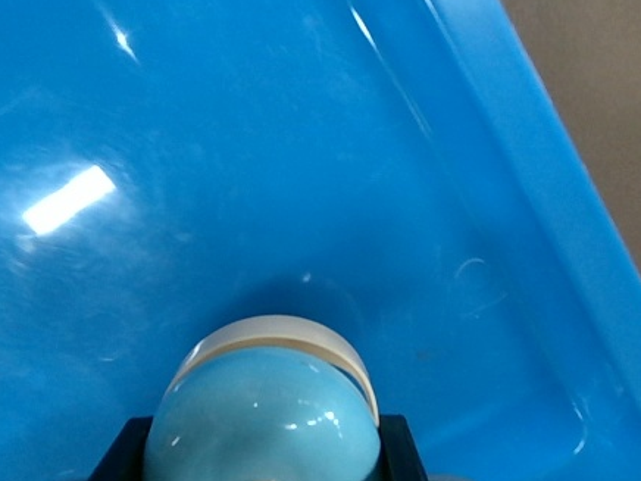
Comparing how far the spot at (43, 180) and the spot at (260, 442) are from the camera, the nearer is the spot at (260, 442).
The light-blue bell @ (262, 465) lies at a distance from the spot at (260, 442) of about 5 mm.
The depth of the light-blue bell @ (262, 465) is 119 mm.
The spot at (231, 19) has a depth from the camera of 153 mm.
